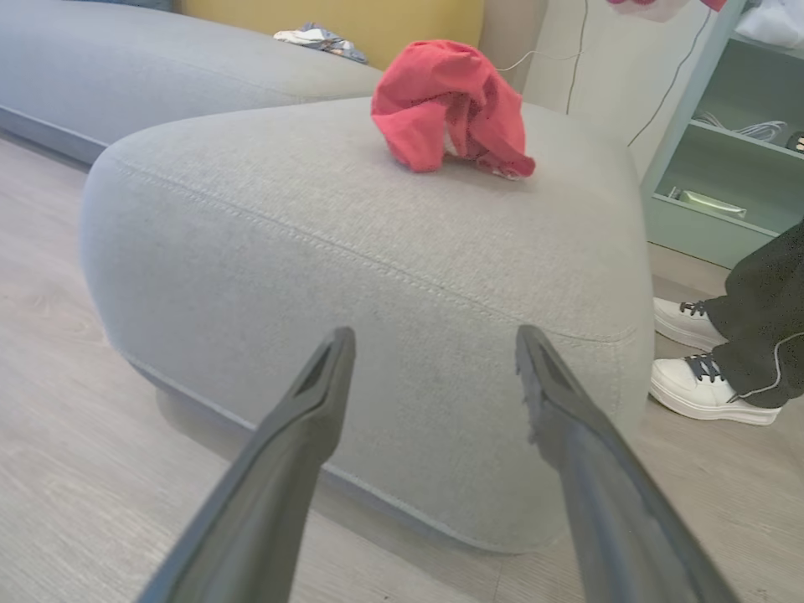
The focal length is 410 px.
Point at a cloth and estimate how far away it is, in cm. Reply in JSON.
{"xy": [444, 101], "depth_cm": 35.0}
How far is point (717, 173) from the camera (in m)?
1.464
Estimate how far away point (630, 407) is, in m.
0.305
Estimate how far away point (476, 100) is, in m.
0.351
